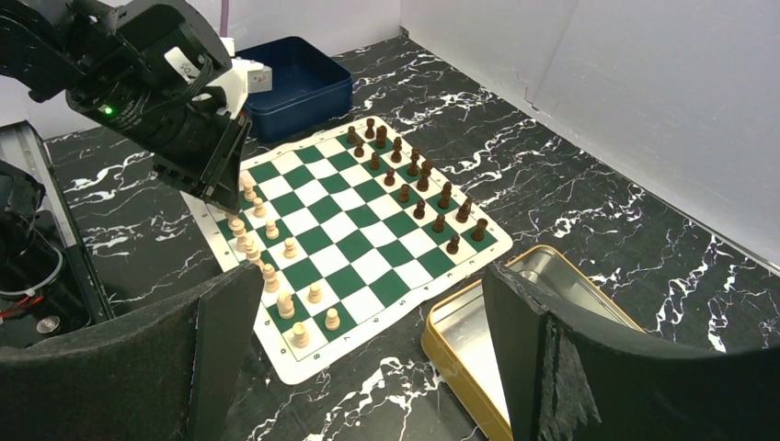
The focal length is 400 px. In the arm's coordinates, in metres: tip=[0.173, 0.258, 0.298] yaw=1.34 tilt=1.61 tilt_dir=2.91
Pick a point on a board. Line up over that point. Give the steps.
Board: at (380, 264)
Where the gripper would land: below the image
Gap right in the image ≈ 0.015 m
Gap up in the image ≈ 0.208 m
Image right, in the arm's axes = (cos(yaw), sin(yaw)) = (cos(1.34), sin(1.34)) = (0.229, 0.973)
Image up, in the arm's axes = (-sin(yaw), cos(yaw)) = (-0.973, 0.229)
Move = gap right × image right + gap up × image up = 0.015 × (0.229, 0.973) + 0.208 × (-0.973, 0.229) = (-0.199, 0.062) m
Goal = tip + move = (0.173, 0.258) + (-0.199, 0.062) = (-0.026, 0.320) m
Length of the move = √((-0.199)² + 0.062²) = 0.208 m
Lined up to begin with (within 0.02 m)? 0.208 ≥ 0.02, so no
